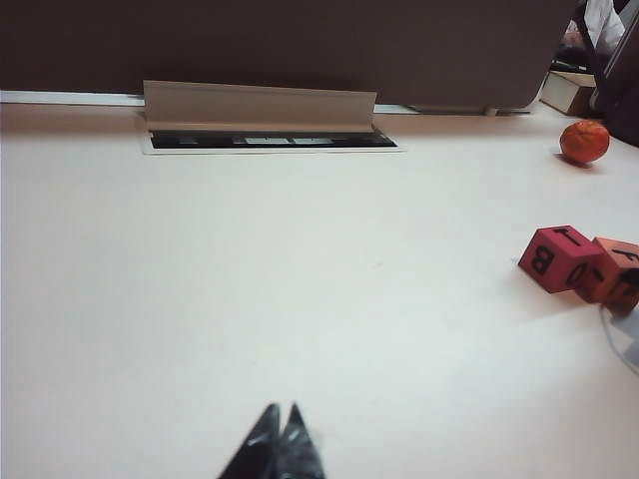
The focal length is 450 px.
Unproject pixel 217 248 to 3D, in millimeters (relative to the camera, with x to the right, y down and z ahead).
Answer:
(-108, 8, 441)

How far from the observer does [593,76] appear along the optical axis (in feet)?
3.65

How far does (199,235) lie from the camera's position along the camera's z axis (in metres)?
0.45

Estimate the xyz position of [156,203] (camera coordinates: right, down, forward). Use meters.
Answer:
(-0.184, -0.040, 0.486)

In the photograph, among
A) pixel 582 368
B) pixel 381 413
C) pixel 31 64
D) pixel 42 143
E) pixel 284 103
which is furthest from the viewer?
pixel 284 103

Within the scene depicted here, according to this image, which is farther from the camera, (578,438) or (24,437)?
(578,438)

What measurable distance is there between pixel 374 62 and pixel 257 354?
0.58 metres

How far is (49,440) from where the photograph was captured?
26.9cm

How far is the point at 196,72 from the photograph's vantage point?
0.66 meters

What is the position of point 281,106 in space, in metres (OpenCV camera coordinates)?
(-0.074, -0.210, 0.709)

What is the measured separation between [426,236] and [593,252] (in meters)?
0.17

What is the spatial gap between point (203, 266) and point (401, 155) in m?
0.41

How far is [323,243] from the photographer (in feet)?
1.58

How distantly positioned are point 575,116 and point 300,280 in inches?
38.47

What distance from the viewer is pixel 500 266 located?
0.51 metres

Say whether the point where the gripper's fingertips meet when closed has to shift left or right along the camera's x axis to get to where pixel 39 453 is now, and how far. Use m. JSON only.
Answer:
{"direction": "left", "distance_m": 0.158}

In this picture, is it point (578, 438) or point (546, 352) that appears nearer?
point (578, 438)

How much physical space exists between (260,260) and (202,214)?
0.10 m

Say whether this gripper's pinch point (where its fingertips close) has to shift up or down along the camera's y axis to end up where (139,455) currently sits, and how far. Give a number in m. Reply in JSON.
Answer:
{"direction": "down", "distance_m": 0.091}

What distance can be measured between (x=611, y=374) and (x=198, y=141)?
545mm

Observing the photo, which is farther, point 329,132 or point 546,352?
point 329,132

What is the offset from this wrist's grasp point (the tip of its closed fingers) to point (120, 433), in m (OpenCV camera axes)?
(-0.119, 0.081, 0.186)

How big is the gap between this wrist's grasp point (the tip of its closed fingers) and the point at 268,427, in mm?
9

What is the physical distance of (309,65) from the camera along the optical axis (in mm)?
715

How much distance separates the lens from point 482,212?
0.61 metres

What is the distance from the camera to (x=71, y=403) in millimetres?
290

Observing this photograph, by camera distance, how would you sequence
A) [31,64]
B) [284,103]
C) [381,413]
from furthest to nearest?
[284,103], [31,64], [381,413]
